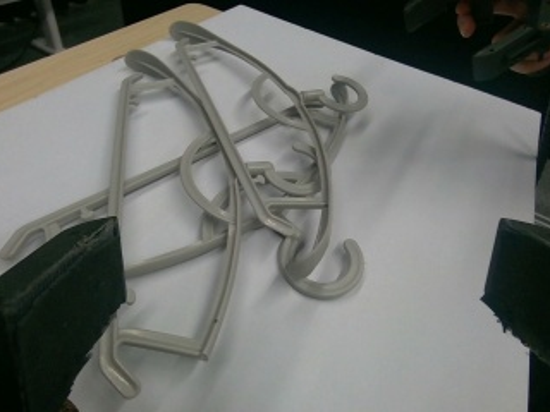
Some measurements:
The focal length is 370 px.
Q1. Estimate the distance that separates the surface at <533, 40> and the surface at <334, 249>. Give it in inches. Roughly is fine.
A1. 8 inches.

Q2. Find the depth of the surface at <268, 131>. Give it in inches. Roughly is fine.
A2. 16 inches.

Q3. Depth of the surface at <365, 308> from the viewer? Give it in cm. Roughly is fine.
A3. 28 centimetres.

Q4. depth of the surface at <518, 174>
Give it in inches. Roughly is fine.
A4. 17 inches.

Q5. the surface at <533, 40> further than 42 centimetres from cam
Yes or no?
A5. No.

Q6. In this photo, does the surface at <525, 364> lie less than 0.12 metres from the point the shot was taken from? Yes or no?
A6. No.

